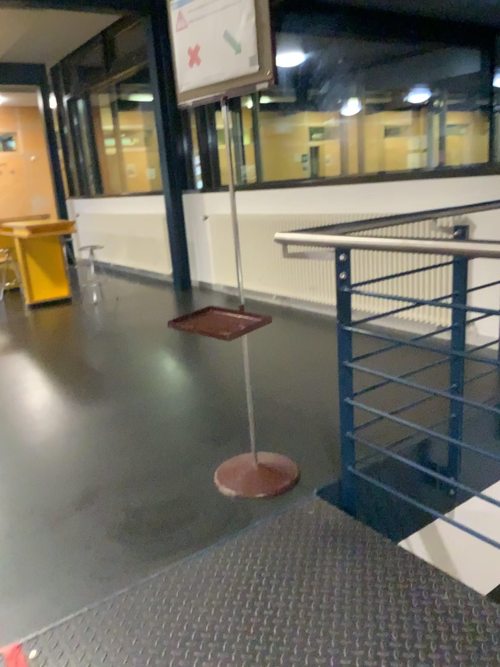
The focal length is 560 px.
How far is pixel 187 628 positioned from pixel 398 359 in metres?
1.80

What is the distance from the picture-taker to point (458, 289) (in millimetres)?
1750

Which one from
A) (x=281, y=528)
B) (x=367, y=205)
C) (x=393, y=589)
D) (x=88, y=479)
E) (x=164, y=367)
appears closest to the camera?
(x=393, y=589)

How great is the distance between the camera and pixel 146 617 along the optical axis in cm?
158

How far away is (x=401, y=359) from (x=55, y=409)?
1.95 meters

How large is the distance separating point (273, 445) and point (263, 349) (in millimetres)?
1391

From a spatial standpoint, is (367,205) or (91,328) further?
(91,328)

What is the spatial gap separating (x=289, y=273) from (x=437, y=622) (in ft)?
12.0

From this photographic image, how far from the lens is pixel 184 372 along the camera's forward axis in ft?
12.0

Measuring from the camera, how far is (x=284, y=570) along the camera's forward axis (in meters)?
1.74

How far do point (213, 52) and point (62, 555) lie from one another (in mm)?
1768

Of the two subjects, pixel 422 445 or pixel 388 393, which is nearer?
pixel 422 445

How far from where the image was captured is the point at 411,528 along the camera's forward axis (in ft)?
7.79

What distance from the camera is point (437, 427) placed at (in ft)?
7.68

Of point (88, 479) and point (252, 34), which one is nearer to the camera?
point (252, 34)

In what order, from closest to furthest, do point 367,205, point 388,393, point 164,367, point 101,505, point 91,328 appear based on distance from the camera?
point 101,505, point 388,393, point 164,367, point 367,205, point 91,328

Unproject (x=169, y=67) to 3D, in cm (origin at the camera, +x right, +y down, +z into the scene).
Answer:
(-30, -96, 207)

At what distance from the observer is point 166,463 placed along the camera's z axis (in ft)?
8.08

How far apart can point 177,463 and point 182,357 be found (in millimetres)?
1565

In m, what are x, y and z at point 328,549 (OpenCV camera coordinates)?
(0.26, 0.73, 1.82)

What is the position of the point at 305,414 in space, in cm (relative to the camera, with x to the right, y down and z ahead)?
(29, 45, 286)

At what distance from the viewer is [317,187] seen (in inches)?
185

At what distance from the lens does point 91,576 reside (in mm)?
1771
